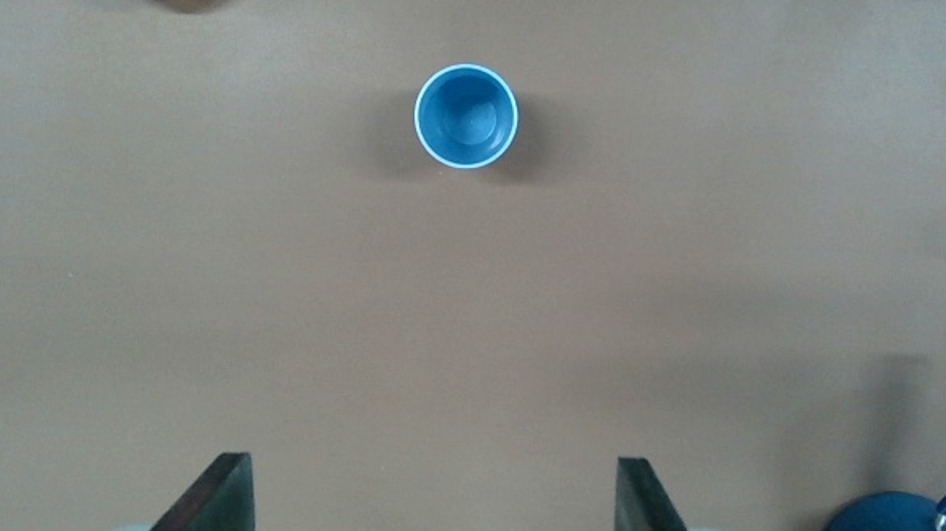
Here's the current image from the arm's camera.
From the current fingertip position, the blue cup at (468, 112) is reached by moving 0.3 centimeters right, 13.6 centimeters up and 42.8 centimeters forward.
